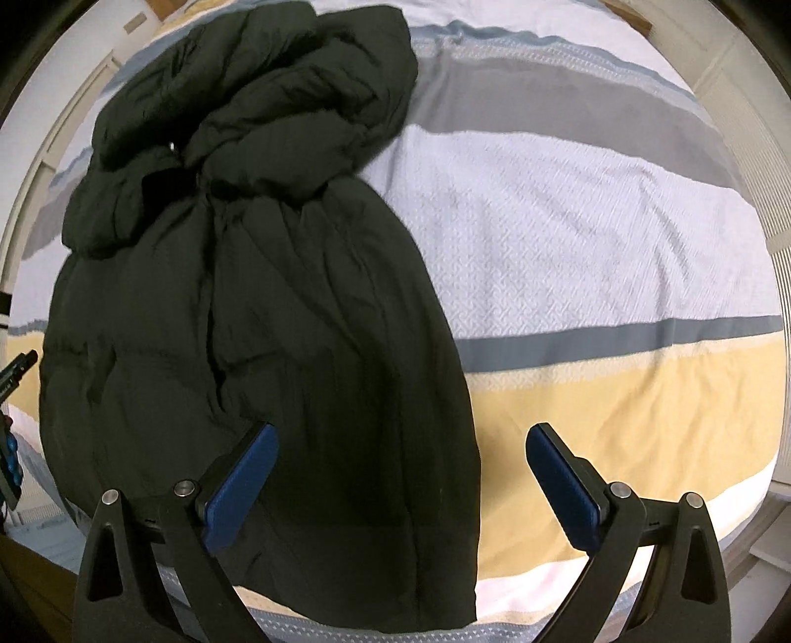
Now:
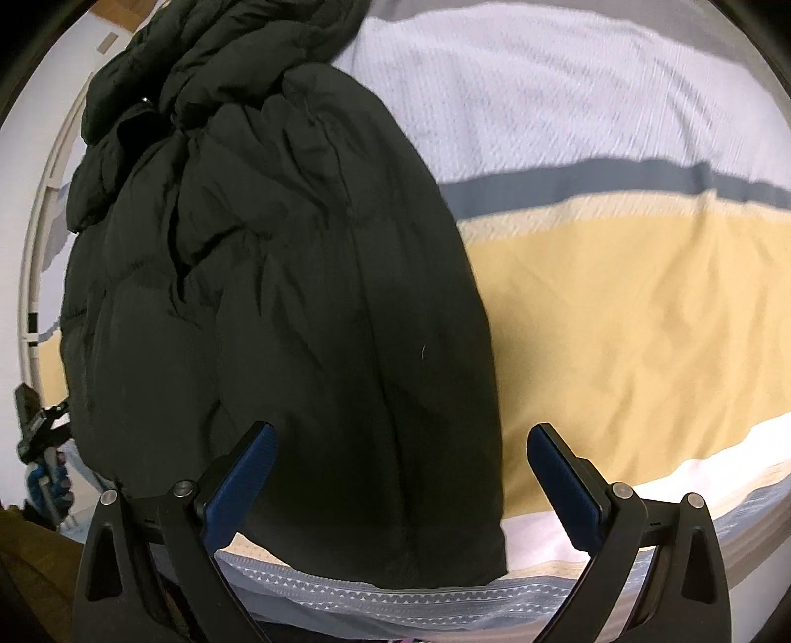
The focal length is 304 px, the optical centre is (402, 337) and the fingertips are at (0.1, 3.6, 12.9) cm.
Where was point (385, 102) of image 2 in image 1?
[419, 244]
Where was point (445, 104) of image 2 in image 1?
[470, 258]
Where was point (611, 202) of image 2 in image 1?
[584, 368]
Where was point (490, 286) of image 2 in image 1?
[482, 428]
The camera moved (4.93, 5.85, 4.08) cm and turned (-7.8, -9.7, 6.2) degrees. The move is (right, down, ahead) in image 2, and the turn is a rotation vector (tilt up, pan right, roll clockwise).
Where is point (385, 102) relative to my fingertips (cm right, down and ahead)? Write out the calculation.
Match in image 1: (419, 244)
Lens distortion: too large to triangulate
Depth by eye ≈ 16.1 cm
Right of the camera ≈ -1.2 cm
Down from the camera ≈ -15.9 cm
From the fingertips = (right, down, depth) − fingertips = (-1.2, -15.9, 16.1) − (0.1, 3.6, 12.9) = (-1.3, -19.5, 3.2) cm
Is that point where the fingertips would close? no
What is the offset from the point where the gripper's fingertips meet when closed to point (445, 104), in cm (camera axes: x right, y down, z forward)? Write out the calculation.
Match in image 1: (470, 258)
Lens distortion: too large to triangulate
Depth by eye ≈ 15.2 cm
Right of the camera ≈ 2.7 cm
Down from the camera ≈ -15.0 cm
From the fingertips = (right, down, depth) − fingertips = (2.7, -15.0, 15.2) − (0.1, 3.6, 12.9) = (2.6, -18.6, 2.3) cm
Is that point where the fingertips would close? no
